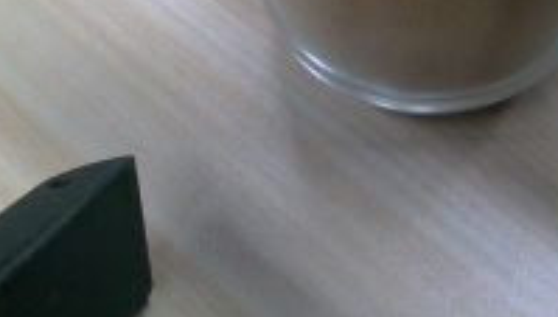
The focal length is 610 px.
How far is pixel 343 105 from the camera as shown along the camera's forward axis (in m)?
0.14

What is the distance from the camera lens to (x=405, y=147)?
13.6 cm

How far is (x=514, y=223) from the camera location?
0.12 meters

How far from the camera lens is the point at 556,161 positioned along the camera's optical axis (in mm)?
129

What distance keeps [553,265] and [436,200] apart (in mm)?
28

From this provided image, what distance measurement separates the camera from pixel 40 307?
74 millimetres

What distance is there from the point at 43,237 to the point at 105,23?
0.10 meters

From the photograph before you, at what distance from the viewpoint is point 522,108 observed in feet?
0.45

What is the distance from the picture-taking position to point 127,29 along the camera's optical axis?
0.526 ft

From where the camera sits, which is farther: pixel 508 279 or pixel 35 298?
pixel 508 279

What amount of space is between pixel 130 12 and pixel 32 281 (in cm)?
10.4

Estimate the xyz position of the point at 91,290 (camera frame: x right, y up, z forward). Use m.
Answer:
(-0.023, -0.017, 0.084)

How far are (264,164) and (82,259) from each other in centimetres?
6.2

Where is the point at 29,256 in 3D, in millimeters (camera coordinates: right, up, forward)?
(-26, -10, 71)

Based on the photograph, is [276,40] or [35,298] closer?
[35,298]

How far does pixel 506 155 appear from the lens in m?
0.13

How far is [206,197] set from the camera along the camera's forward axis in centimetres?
13.7

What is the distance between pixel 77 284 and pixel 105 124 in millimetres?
74

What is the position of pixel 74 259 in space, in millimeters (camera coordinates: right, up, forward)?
(-24, -12, 80)

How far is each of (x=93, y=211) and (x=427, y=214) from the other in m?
0.07
